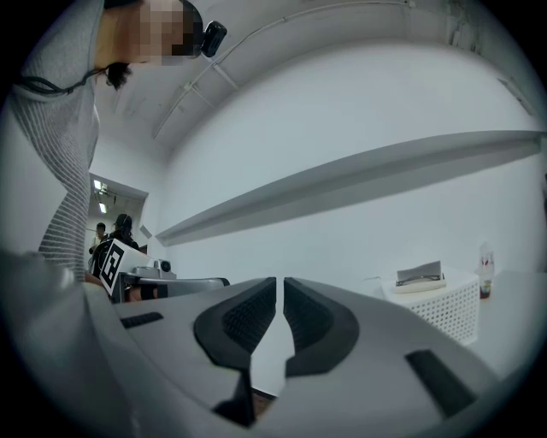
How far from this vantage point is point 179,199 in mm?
1146

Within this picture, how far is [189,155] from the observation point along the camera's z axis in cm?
131.2

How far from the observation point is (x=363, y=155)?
0.437 meters

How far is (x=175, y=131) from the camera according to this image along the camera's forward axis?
167.3 centimetres

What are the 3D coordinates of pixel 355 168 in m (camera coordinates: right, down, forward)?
(0.379, -0.220, 0.535)

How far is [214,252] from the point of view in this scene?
95.7cm

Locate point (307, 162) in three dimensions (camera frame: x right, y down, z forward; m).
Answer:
(0.134, -0.228, 0.520)

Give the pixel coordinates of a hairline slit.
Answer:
(279, 287)

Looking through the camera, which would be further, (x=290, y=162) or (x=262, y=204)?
(x=262, y=204)

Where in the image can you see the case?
[420,276]

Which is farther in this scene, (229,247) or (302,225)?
(229,247)

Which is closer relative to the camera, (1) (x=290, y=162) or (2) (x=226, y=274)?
(1) (x=290, y=162)

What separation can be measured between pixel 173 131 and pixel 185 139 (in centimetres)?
39.6

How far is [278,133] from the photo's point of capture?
64.0 cm

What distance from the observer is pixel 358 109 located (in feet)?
1.481

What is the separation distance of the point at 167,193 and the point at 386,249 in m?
2.271

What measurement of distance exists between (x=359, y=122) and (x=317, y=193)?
394 millimetres

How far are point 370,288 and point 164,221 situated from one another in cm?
202.1

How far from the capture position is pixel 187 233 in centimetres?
123.5
